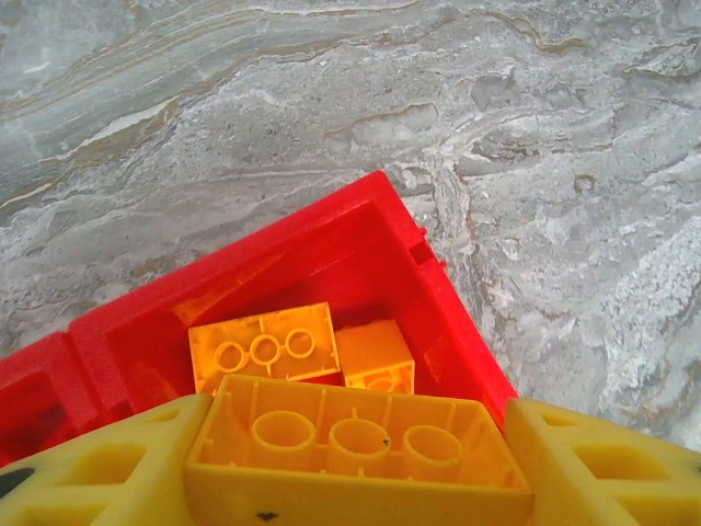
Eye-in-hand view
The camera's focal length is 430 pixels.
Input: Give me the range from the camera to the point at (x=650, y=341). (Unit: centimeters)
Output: ~23.6 cm
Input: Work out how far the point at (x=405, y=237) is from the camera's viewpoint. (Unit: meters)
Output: ~0.153 m
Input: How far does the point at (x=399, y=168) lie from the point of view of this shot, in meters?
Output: ~0.243 m
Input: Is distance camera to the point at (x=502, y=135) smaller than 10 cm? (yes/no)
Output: no
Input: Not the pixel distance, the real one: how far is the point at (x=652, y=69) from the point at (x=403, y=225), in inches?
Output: ~9.3 in
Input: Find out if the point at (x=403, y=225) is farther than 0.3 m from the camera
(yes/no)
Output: no
